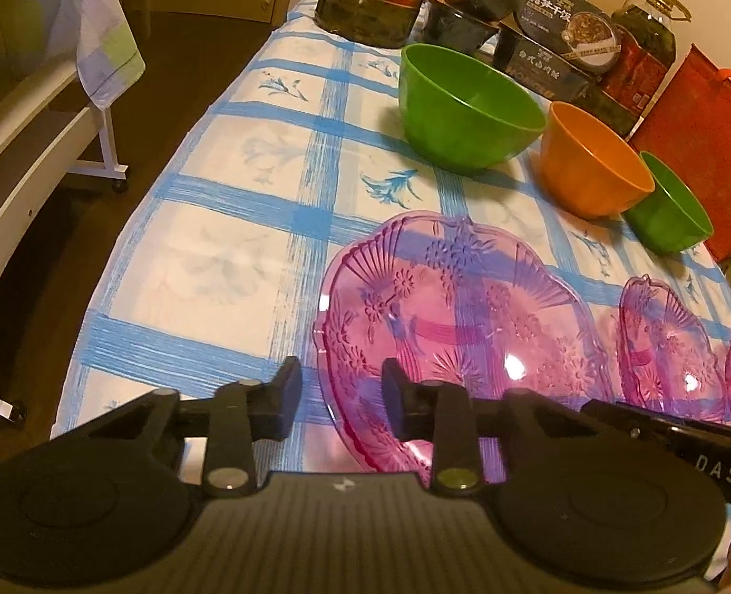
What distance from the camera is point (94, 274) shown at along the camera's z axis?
678mm

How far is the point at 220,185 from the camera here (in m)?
0.244

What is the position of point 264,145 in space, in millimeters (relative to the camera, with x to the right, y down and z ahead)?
(-78, -117, 281)

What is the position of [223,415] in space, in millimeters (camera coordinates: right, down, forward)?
(-32, 28, 83)

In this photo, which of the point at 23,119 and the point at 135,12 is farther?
the point at 135,12

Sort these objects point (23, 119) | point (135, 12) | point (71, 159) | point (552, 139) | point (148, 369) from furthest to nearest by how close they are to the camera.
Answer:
point (135, 12), point (71, 159), point (23, 119), point (552, 139), point (148, 369)

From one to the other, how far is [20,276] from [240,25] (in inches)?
60.39

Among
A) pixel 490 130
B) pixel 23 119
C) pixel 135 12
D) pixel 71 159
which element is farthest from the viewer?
pixel 135 12

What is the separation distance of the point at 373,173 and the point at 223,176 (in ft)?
0.386

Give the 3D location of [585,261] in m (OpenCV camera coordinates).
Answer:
(0.206, -0.030, 0.327)

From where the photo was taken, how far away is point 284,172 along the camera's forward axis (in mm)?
271

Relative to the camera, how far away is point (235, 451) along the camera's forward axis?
0.228 ft

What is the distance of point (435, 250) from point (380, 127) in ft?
0.562

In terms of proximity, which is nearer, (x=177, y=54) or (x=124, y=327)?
(x=124, y=327)

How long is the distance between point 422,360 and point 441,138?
18.9cm

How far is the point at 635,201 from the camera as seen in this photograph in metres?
0.327

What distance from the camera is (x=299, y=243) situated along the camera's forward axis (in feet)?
0.784

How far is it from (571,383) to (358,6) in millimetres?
526

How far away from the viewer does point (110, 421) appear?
2.89 inches

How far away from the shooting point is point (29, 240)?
2.144 ft

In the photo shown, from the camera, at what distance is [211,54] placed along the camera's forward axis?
1245mm

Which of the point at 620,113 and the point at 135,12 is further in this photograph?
the point at 135,12

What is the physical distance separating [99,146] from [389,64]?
726mm
